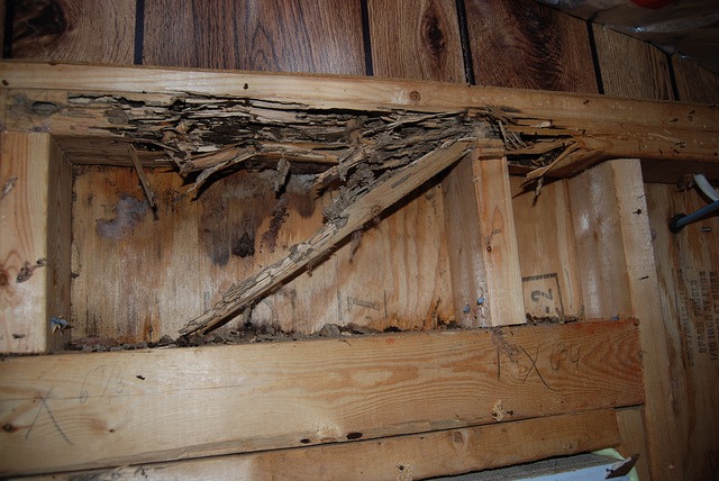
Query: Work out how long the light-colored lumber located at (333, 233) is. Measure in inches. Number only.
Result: 13.4
